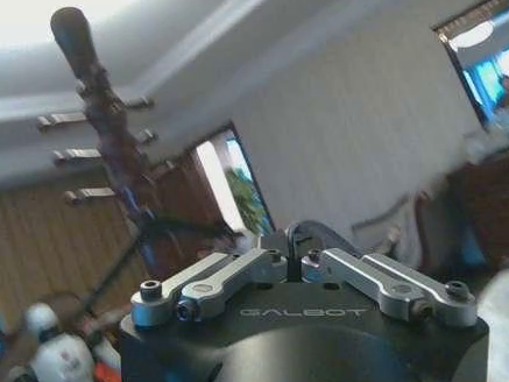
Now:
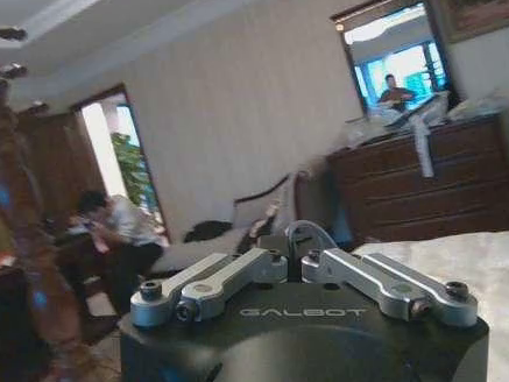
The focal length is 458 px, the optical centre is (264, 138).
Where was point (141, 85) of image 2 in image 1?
[248, 120]
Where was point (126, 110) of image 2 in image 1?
[236, 145]
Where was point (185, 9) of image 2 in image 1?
[282, 43]
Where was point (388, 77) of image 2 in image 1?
[503, 78]
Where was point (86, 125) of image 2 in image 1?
[202, 164]
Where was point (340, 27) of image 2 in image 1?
[444, 37]
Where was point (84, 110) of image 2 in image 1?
[198, 149]
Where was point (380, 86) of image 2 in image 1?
[494, 89]
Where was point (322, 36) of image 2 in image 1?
[424, 49]
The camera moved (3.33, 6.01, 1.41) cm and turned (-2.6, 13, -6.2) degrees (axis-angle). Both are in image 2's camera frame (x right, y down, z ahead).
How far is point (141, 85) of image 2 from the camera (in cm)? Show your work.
Match in image 1: (248, 120)
Lens distortion: small
Without the rotation = (248, 120) rotated by (2.6, -13, 6.2) degrees = (145, 91)
Parallax in y = 91 - 85 = 6 px, too small to triangulate
Estimated depth ~ 466.3 cm
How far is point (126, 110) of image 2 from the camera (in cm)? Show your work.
Match in image 1: (236, 145)
Lens distortion: small
Without the rotation = (236, 145) rotated by (2.6, -13, 6.2) degrees = (129, 115)
Parallax in y = 115 - 110 = 5 px, too small to triangulate
Estimated depth ~ 483.9 cm
